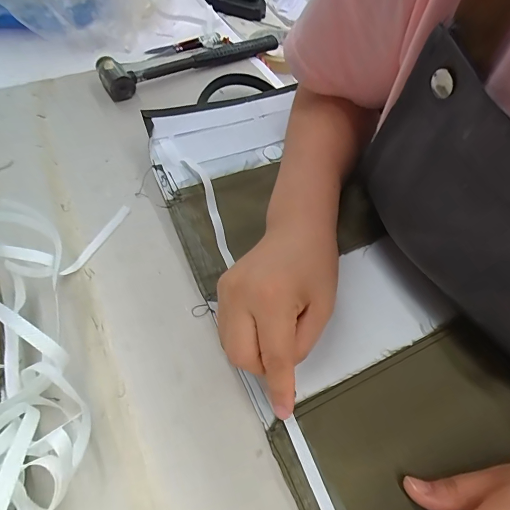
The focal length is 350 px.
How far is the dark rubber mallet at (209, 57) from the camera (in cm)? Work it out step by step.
Endpoints: (96, 71), (277, 48)
Actual size ≈ 23.5 cm
Size in pixels = √((277 − 96)² + (71 − 48)²) = 182 px
Depth = focal length × actual size / size in pixels = 350 × 23.5 / 182 = 45.2 cm
